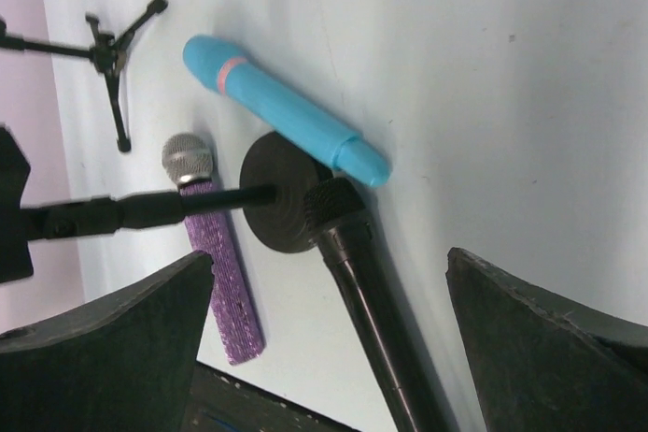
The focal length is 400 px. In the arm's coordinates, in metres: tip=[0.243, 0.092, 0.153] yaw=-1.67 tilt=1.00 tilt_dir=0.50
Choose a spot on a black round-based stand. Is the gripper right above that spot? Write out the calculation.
Black round-based stand: pixel (279, 165)
Going straight down, the gripper lands at: (478, 217)
Offset right in the image ≈ -0.162 m
Offset up in the image ≈ 0.031 m
Image right, in the arm's axes = (cos(yaw), sin(yaw)) = (cos(-1.67), sin(-1.67)) = (-0.099, -0.995)
Image up, in the arm's axes = (-sin(yaw), cos(yaw)) = (0.995, -0.099)
Move = offset right × image right + offset up × image up = -0.162 × (-0.099, -0.995) + 0.031 × (0.995, -0.099) = (0.047, 0.158) m
Target = tip + move = (0.243, 0.092) + (0.047, 0.158) = (0.290, 0.250) m
Distance to move = √(0.047² + 0.158²) = 0.165 m
Lined up (within 0.02 m)? 0.165 ≥ 0.02, so no
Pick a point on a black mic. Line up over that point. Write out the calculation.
Black mic: pixel (337, 214)
Going straight down, the gripper lands at: (478, 217)
Offset right in the image ≈ -0.081 m
Offset up in the image ≈ -0.001 m
Image right, in the arm's axes = (cos(yaw), sin(yaw)) = (cos(-1.67), sin(-1.67)) = (-0.099, -0.995)
Image up, in the arm's axes = (-sin(yaw), cos(yaw)) = (0.995, -0.099)
Move = offset right × image right + offset up × image up = -0.081 × (-0.099, -0.995) + (-0.001) × (0.995, -0.099) = (0.007, 0.081) m
Target = tip + move = (0.243, 0.092) + (0.007, 0.081) = (0.250, 0.173) m
Distance to move = √(0.007² + 0.081²) = 0.081 m
Lined up before moving (within 0.02 m)? 0.081 ≥ 0.02, so no
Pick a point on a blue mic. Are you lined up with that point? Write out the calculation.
Blue mic: pixel (218, 64)
Going straight down, the gripper lands at: (478, 217)
Offset right in the image ≈ -0.212 m
Offset up in the image ≈ 0.118 m
Image right, in the arm's axes = (cos(yaw), sin(yaw)) = (cos(-1.67), sin(-1.67)) = (-0.099, -0.995)
Image up, in the arm's axes = (-sin(yaw), cos(yaw)) = (0.995, -0.099)
Move = offset right × image right + offset up × image up = -0.212 × (-0.099, -0.995) + 0.118 × (0.995, -0.099) = (0.138, 0.199) m
Target = tip + move = (0.243, 0.092) + (0.138, 0.199) = (0.381, 0.291) m
Distance to move = √(0.138² + 0.199²) = 0.242 m
Lined up (within 0.02 m)? 0.242 ≥ 0.02, so no
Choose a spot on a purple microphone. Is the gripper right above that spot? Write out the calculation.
Purple microphone: pixel (186, 151)
Going straight down, the gripper lands at: (478, 217)
Offset right in the image ≈ -0.280 m
Offset up in the image ≈ 0.046 m
Image right, in the arm's axes = (cos(yaw), sin(yaw)) = (cos(-1.67), sin(-1.67)) = (-0.099, -0.995)
Image up, in the arm's axes = (-sin(yaw), cos(yaw)) = (0.995, -0.099)
Move = offset right × image right + offset up × image up = -0.280 × (-0.099, -0.995) + 0.046 × (0.995, -0.099) = (0.073, 0.274) m
Target = tip + move = (0.243, 0.092) + (0.073, 0.274) = (0.316, 0.366) m
Distance to move = √(0.073² + 0.274²) = 0.284 m
Lined up (within 0.02 m)? 0.284 ≥ 0.02, so no
